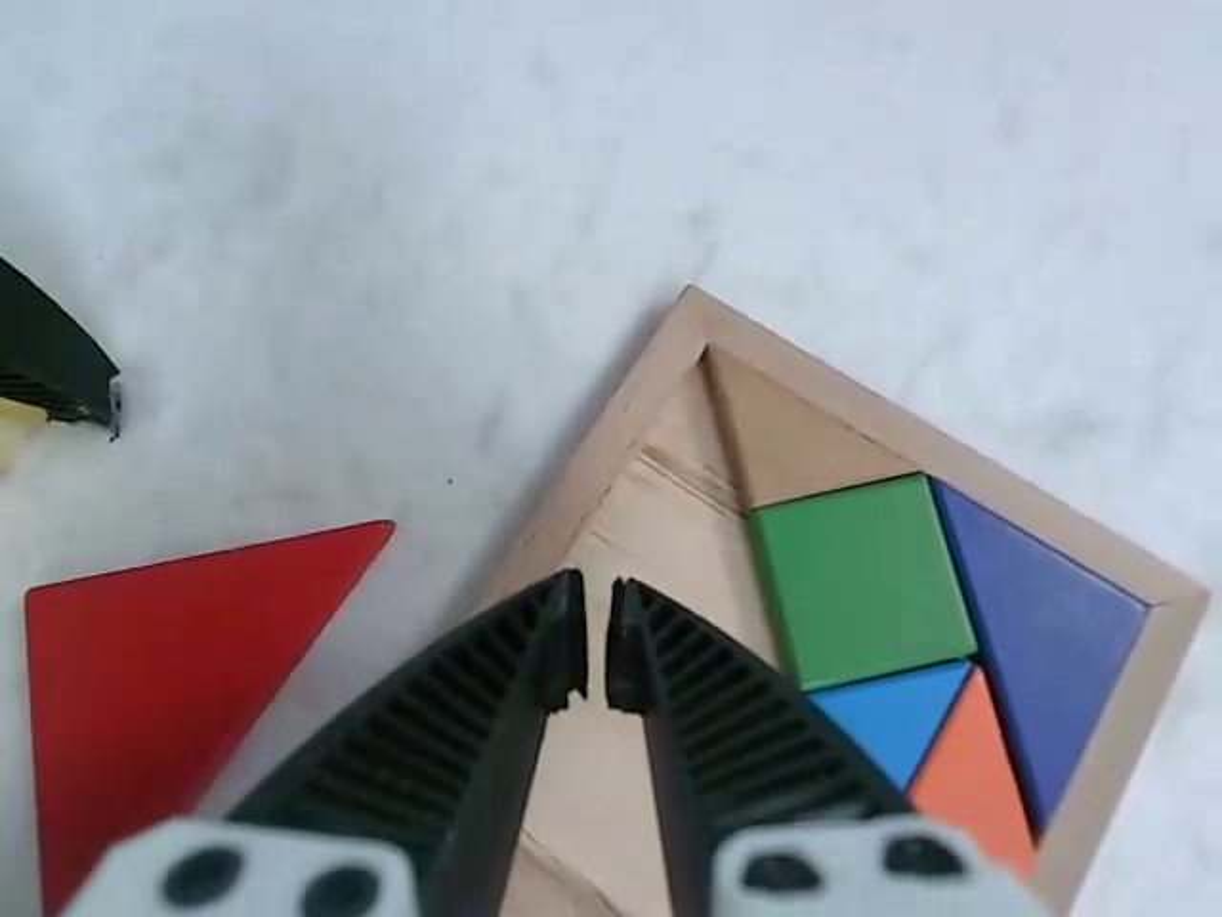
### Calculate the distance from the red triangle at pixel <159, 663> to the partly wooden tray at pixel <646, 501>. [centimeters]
About 9.2cm apart.

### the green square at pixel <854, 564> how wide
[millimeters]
35mm or so.

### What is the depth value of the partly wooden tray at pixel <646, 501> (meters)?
That's 0.167m.

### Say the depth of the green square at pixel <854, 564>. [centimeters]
Maybe 15.9cm.

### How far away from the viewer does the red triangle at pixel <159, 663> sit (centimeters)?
Estimated at 15.4cm.

